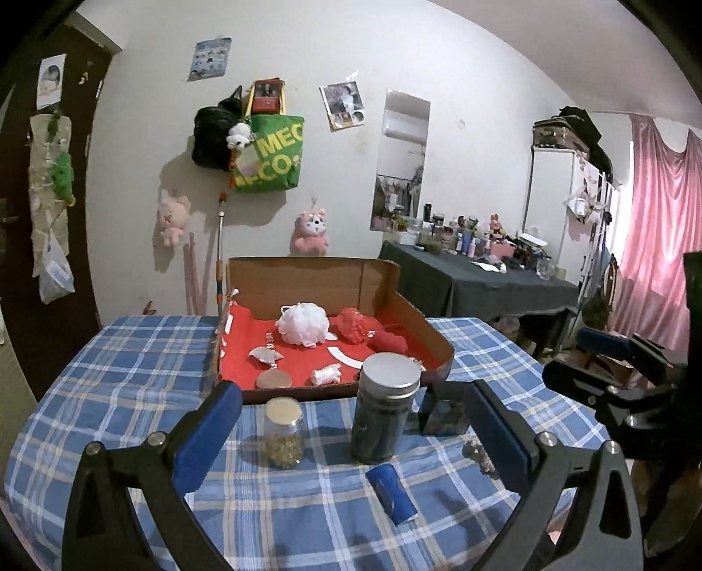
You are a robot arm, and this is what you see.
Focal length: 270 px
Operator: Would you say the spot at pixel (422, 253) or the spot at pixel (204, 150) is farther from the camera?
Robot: The farther one is the spot at pixel (422, 253).
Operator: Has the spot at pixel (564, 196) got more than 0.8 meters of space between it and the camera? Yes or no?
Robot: Yes
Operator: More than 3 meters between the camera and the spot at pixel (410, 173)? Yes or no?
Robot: No
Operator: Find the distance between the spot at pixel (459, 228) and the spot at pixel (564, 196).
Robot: My estimate is 0.92 meters.
